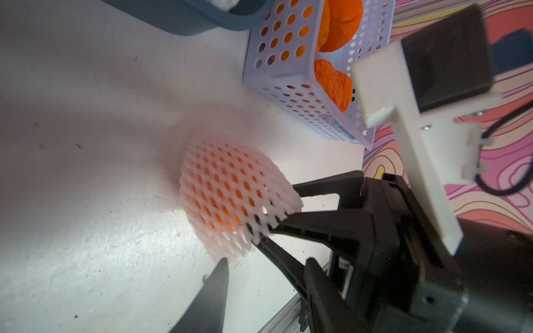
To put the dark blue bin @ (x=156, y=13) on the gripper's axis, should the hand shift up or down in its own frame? Up.
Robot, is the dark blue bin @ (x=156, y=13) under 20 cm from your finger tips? Yes.
